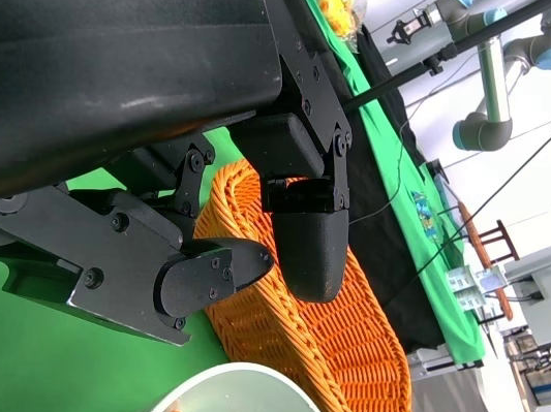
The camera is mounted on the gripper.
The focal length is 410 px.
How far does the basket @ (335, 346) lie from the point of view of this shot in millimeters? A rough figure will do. 461 millimeters
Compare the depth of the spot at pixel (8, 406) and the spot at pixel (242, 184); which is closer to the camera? the spot at pixel (8, 406)
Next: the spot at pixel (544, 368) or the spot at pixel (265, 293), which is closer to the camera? the spot at pixel (265, 293)
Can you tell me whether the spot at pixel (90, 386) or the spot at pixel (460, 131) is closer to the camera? the spot at pixel (90, 386)
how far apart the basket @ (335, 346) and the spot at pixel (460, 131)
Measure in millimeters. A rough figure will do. 1321 millimeters
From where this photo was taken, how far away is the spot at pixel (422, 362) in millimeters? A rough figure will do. 1063 millimeters
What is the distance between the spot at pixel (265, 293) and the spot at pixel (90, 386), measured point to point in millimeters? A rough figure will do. 122 millimeters
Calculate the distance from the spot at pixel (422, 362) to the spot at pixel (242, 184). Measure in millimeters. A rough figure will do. 927 millimeters
